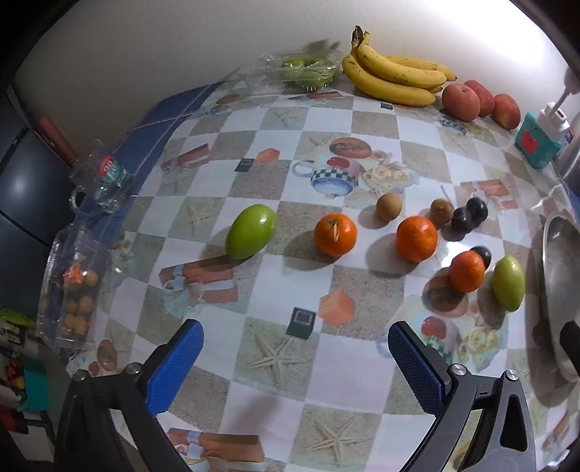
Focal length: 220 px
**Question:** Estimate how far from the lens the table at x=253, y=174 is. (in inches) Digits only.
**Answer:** 10.0

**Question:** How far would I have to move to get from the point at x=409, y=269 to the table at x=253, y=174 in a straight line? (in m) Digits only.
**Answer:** 0.201

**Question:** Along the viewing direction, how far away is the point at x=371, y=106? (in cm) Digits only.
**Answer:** 27.6

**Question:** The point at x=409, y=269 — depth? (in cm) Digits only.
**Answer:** 18.2

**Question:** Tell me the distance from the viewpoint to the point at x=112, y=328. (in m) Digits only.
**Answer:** 0.205

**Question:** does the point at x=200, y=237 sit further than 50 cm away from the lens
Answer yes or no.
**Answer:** No.

